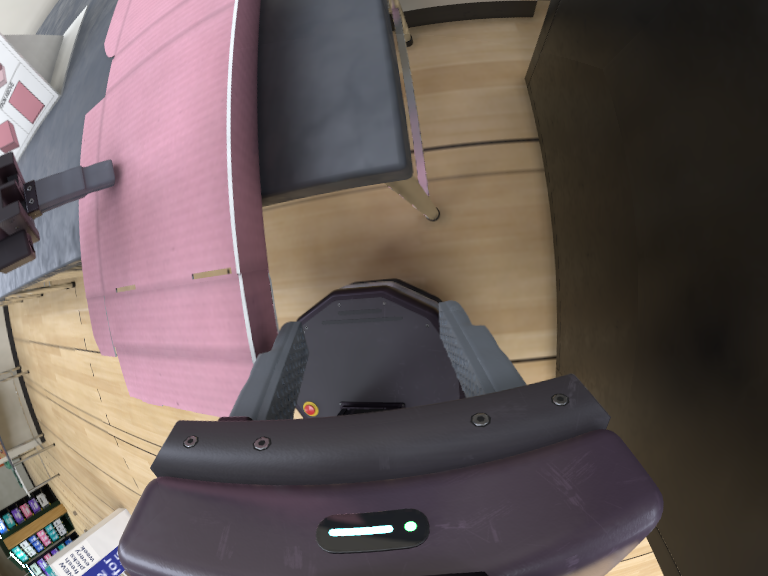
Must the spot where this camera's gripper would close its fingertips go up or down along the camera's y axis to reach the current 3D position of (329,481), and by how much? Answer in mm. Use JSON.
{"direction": "down", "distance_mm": 18}

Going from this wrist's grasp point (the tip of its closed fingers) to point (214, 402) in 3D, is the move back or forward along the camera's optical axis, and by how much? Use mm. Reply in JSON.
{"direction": "forward", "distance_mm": 37}

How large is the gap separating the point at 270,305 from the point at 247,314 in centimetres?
3.8

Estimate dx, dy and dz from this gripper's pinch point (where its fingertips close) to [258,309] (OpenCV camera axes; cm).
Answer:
(-5.4, -1.0, -1.5)

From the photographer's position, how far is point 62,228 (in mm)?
242

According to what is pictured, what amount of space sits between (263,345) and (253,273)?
35mm

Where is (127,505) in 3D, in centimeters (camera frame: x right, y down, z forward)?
(-251.0, 212.8, 193.7)

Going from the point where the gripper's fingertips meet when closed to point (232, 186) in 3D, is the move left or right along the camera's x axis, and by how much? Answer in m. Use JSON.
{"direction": "left", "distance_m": 0.059}

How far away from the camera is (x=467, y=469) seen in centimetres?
5.4

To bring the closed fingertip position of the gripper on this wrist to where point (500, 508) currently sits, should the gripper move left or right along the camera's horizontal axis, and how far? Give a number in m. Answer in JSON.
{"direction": "right", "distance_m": 0.026}

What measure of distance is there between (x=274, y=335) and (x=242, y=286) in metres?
0.047

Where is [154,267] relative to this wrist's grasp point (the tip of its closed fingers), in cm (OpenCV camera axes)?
(-16.4, -3.6, 3.6)

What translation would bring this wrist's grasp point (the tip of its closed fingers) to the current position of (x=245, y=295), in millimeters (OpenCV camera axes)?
(-54, -18, -31)

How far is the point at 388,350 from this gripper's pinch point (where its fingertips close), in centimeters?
64.4

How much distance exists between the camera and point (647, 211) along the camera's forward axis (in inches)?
14.06

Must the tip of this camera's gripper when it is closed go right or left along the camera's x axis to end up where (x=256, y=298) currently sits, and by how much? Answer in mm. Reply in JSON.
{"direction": "left", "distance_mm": 55}

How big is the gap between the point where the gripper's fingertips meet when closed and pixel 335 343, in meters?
0.682

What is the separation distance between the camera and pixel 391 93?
0.147 metres

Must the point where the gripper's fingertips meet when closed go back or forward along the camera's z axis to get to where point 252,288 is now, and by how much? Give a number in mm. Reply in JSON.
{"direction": "back", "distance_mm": 20}

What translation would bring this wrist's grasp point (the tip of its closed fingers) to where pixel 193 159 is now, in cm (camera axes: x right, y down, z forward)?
(-12.1, -10.6, 1.5)
